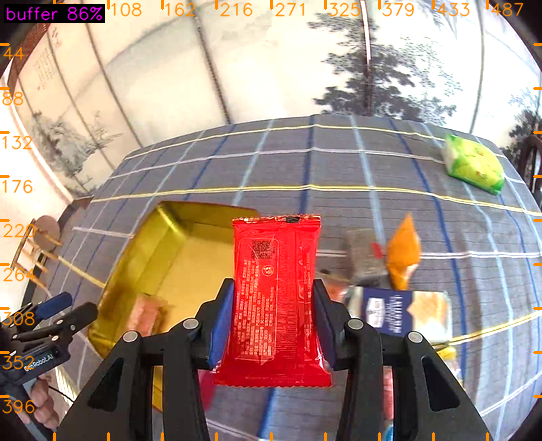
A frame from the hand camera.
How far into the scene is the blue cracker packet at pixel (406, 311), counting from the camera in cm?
Approximately 16.0 centimetres.
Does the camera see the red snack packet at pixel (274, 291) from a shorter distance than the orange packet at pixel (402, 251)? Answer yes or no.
Yes.
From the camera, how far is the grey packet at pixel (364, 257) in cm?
Approximately 19.5 centimetres.
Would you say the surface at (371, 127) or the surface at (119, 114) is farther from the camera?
The surface at (119, 114).
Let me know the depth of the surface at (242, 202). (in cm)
Approximately 31.6 centimetres.
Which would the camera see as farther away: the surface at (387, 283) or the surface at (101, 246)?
The surface at (101, 246).
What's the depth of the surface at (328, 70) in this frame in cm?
Approximately 46.6 centimetres.
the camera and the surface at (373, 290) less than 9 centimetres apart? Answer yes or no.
No.
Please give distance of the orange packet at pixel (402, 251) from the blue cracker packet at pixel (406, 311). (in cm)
Approximately 6.1 centimetres.
